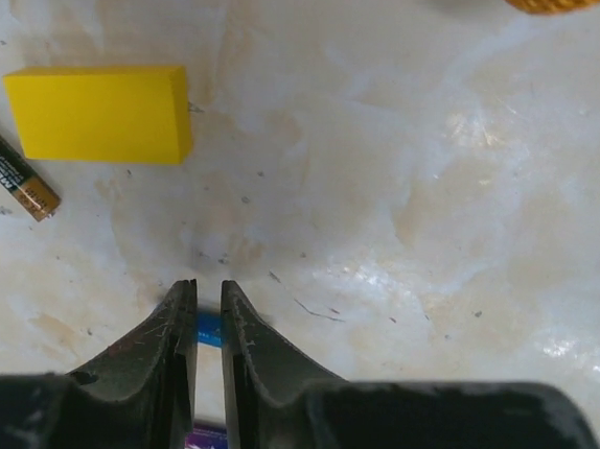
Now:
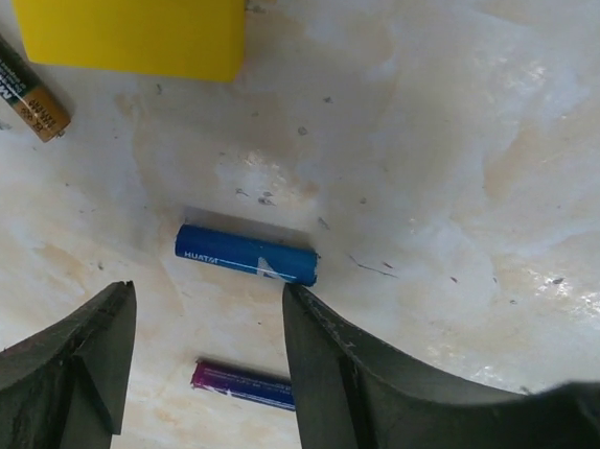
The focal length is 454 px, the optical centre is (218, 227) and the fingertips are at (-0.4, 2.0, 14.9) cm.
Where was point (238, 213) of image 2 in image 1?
[203, 273]
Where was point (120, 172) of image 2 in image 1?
[102, 245]
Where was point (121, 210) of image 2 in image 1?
[104, 278]
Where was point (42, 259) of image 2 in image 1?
[37, 329]
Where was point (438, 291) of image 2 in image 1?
[382, 332]
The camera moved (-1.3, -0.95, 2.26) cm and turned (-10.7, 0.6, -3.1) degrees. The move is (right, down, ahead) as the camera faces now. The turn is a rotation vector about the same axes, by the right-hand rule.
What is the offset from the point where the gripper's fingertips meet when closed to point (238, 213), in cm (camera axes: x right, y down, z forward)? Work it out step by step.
In image 1: (203, 273)
Lens distortion: small
Corrected for the turn = (203, 273) rotated by (10.7, -0.6, 3.1) degrees = (198, 187)
Parallax in x = 198 - 238 = -40 px
Pixels from centre = 198 - 218 = -20 px
Depth = (focal length * move right - pixels from centre * move ahead) / parallax = (454 * (-1.3) - (-20) * 2.26) / (-40) = (-590.2 - (-45.2)) / (-40) = -545 / (-40) = 13.6 cm
Right of the camera = (x - centre x) * depth / focal length = (238 - 218) * 13.6 / 454 = 0.6 cm
Down from the camera = (y - centre y) * depth / focal length = (213 - 227) * 13.6 / 454 = -0.4 cm
From the fingertips = (right, down, depth) - fingertips = (0.6, -0.4, 13.6) - (-0.4, 2.0, 14.9) = (1.0, -2.4, -1.3) cm
Between the fingers? no
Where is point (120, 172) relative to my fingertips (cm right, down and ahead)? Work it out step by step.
In image 1: (102, 245)
Lens distortion: small
Corrected for the turn = (102, 245) rotated by (10.7, -0.6, 3.1) degrees = (97, 153)
Parallax in x = 97 - 120 = -23 px
Pixels from centre = 97 - 218 = -121 px
Depth = (focal length * move right - pixels from centre * move ahead) / parallax = (454 * (-1.3) - (-121) * 2.26) / (-23) = (-590.2 - (-273.46)) / (-23) = -316.74 / (-23) = 13.8 cm
Right of the camera = (x - centre x) * depth / focal length = (120 - 218) * 13.8 / 454 = -3.0 cm
Down from the camera = (y - centre y) * depth / focal length = (172 - 227) * 13.8 / 454 = -1.7 cm
From the fingertips = (right, down, depth) - fingertips = (-3.0, -1.7, 13.8) - (-0.4, 2.0, 14.9) = (-2.6, -3.7, -1.1) cm
Between the fingers? no
